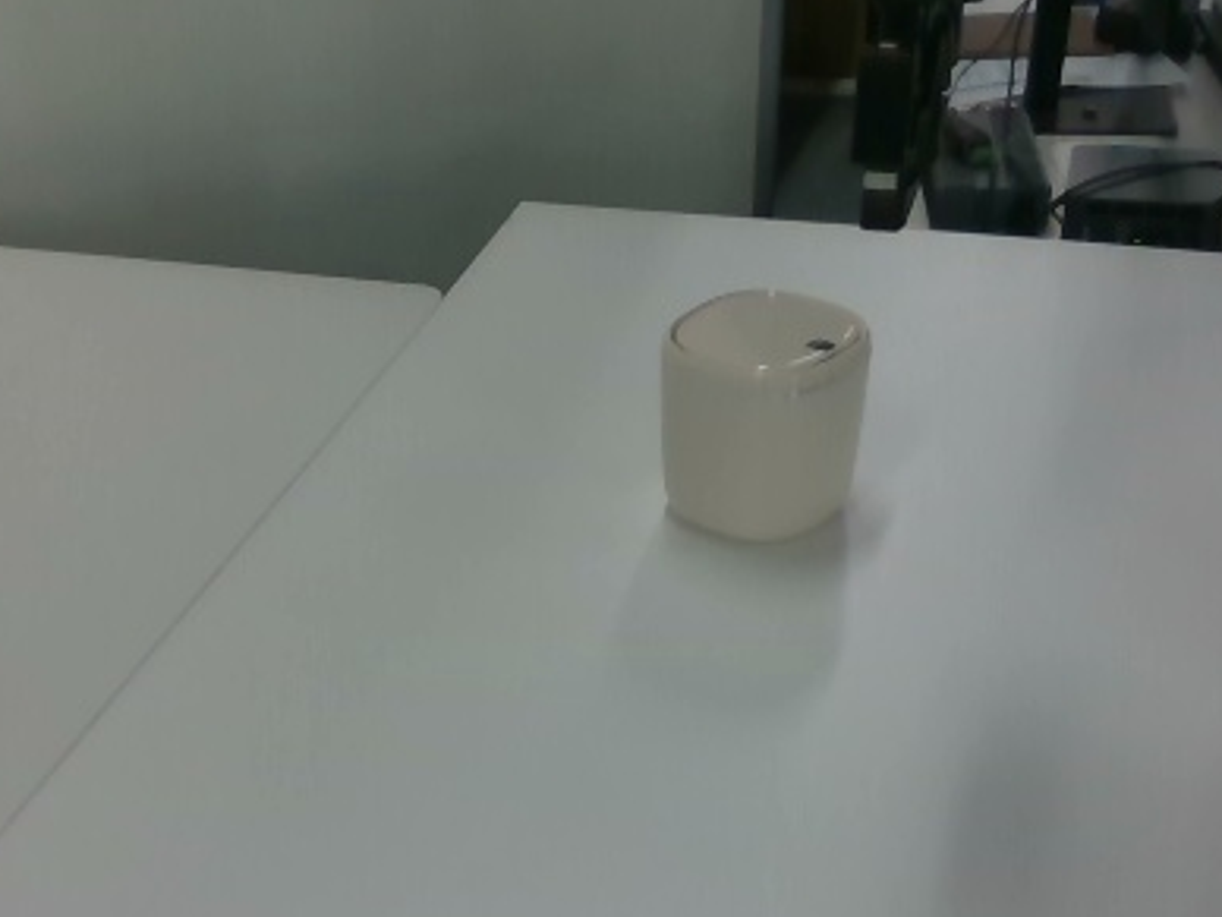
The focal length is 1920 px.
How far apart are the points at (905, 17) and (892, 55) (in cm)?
3.0
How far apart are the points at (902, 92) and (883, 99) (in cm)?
1.0
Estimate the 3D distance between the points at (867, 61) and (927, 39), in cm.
4.8
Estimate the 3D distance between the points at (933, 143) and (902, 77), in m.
0.14
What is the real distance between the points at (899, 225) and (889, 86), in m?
0.08
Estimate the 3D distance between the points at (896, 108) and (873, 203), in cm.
5.9
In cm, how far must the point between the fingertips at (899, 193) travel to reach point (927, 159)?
4.4
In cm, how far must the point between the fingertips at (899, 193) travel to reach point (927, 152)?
4.5
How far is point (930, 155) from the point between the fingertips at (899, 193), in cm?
4.5
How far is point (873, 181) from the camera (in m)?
0.99
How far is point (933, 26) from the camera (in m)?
0.97
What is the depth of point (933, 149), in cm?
106.7
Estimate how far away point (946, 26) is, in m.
0.99
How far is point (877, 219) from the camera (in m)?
1.00
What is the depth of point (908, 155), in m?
0.97
